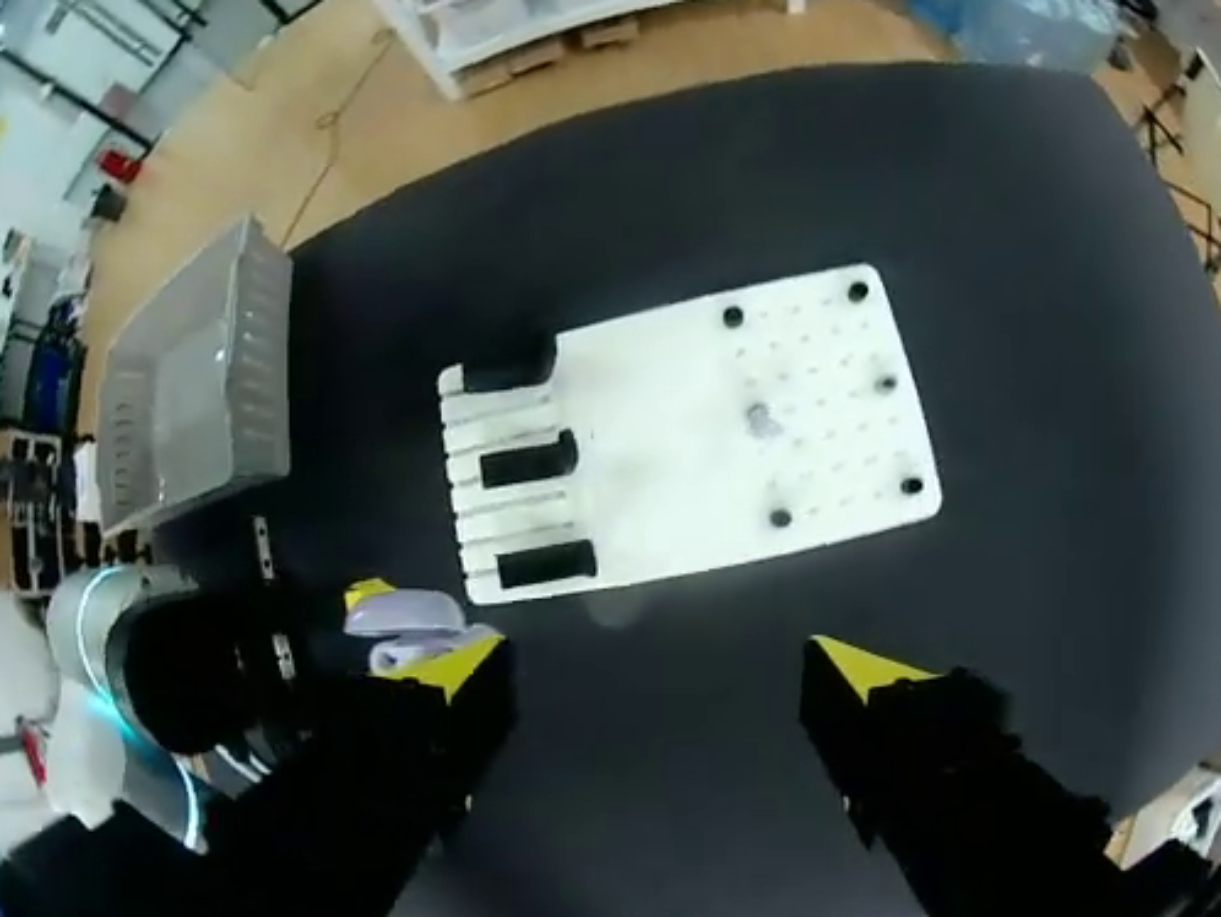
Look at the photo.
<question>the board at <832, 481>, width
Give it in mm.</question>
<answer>It measures about 158 millimeters.</answer>
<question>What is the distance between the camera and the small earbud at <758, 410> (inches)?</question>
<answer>I'd estimate 10.6 inches.</answer>
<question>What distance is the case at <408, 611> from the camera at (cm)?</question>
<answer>Approximately 15.1 centimeters.</answer>
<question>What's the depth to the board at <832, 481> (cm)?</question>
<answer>Depth: 28.7 centimeters.</answer>
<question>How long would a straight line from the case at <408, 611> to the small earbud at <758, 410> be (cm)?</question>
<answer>19.2 centimeters</answer>
